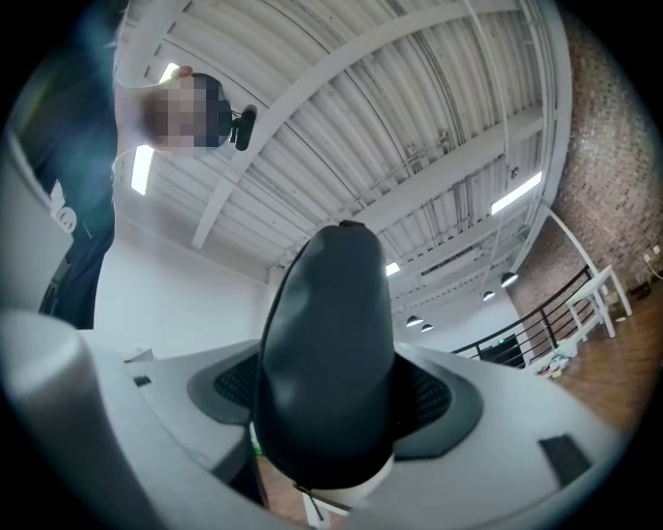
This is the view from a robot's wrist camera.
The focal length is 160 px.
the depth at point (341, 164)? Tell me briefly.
1.62 m or so.
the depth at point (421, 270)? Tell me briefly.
3.12 m or so.
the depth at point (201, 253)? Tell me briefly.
2.00 m or so.
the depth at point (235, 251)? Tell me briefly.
2.51 m or so.
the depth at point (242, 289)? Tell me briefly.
2.37 m or so.
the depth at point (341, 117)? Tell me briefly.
1.22 m or so.
